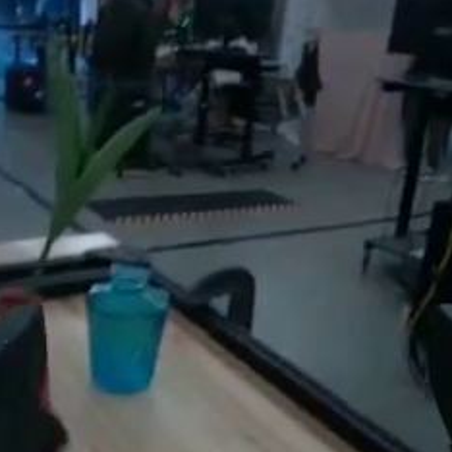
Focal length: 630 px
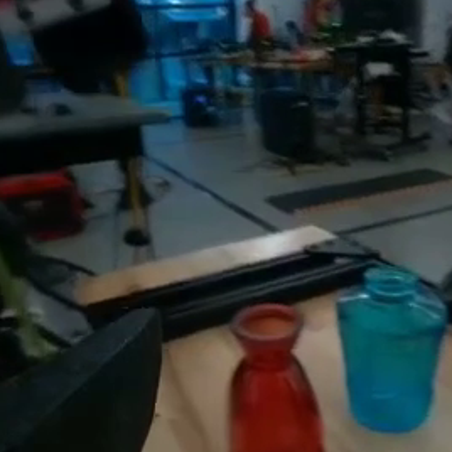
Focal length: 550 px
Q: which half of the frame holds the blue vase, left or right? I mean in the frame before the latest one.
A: left
